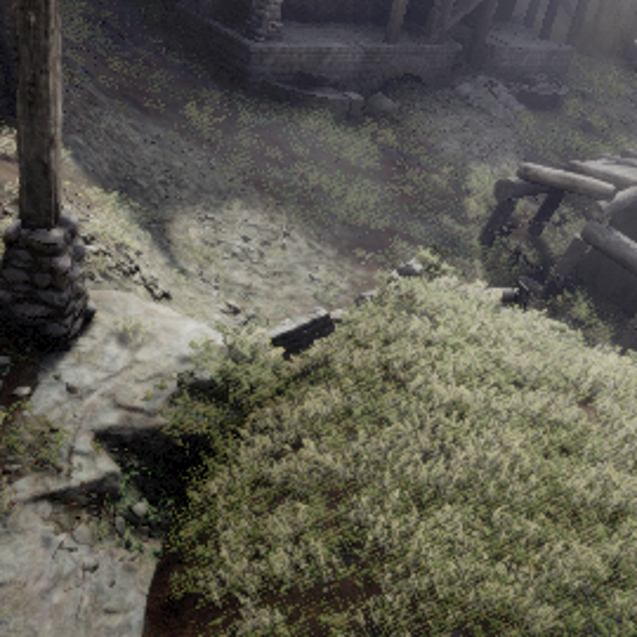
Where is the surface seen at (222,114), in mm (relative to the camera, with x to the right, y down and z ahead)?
(-2145, -5029, 19516)

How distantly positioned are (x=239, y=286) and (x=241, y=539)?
8068 mm

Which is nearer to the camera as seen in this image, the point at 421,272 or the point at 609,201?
the point at 421,272

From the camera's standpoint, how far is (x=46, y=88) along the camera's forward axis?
24.7 ft

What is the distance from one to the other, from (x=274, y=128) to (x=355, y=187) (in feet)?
10.0

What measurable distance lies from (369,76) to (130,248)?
12.7 metres

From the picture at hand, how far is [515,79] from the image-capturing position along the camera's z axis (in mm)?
28027

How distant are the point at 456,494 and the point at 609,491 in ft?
5.75

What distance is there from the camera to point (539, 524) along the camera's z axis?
681 centimetres

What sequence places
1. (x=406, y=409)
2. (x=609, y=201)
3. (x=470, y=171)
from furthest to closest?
(x=470, y=171) > (x=609, y=201) > (x=406, y=409)

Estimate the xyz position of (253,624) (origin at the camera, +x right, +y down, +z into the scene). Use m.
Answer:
(-0.45, 2.41, 6.26)

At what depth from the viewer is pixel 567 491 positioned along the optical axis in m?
7.23

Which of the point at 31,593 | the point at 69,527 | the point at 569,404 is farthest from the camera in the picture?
the point at 569,404

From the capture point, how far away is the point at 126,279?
1138 cm

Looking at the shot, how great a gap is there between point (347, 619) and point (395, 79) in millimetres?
21318

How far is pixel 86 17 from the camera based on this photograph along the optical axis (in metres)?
20.5

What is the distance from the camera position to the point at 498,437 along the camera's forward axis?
762 cm

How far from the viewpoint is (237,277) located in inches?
585

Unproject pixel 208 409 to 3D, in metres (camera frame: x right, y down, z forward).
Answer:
(-1.09, 0.98, 8.66)

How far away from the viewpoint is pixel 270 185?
17.6 m

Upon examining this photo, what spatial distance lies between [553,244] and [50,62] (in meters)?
15.4

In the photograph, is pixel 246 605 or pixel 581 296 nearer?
pixel 246 605

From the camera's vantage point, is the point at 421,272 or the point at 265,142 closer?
the point at 421,272
